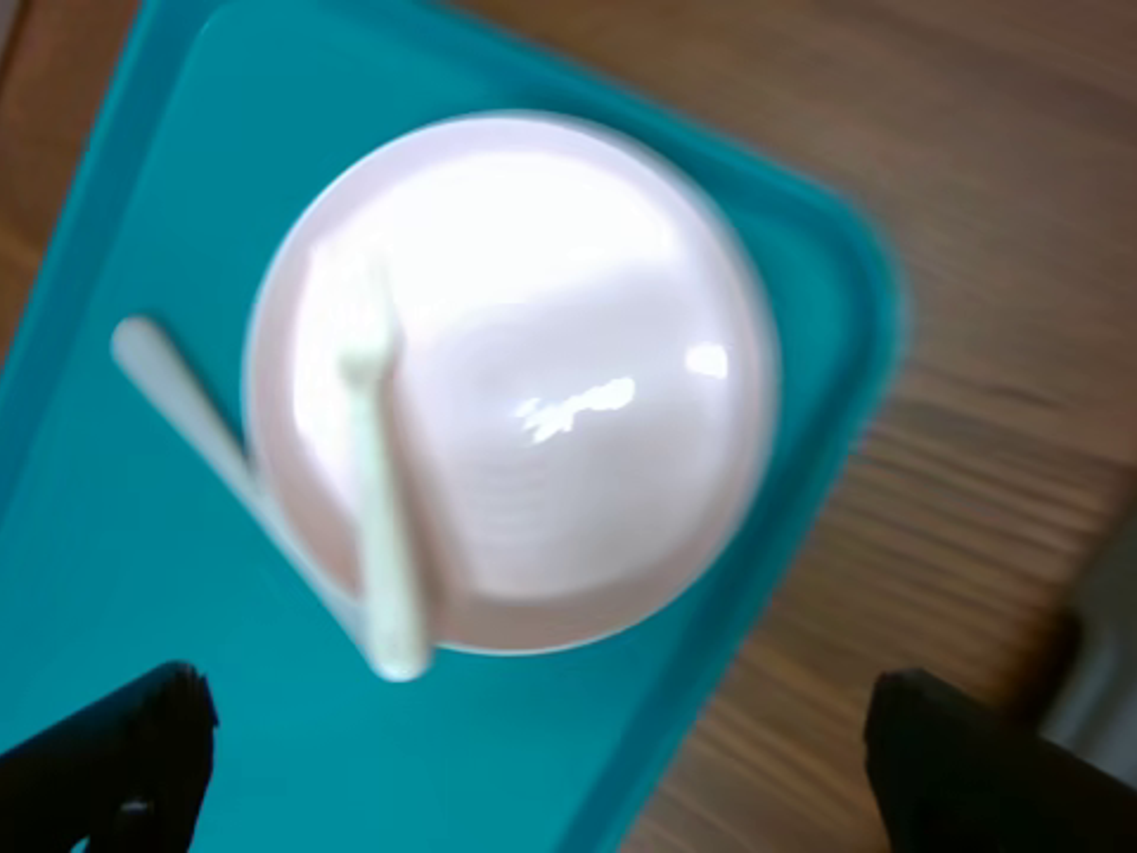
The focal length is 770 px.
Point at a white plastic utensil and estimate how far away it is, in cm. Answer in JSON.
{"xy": [399, 652], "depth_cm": 26.9}
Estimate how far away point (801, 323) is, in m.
0.264
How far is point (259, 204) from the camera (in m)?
0.300
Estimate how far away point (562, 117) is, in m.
0.273
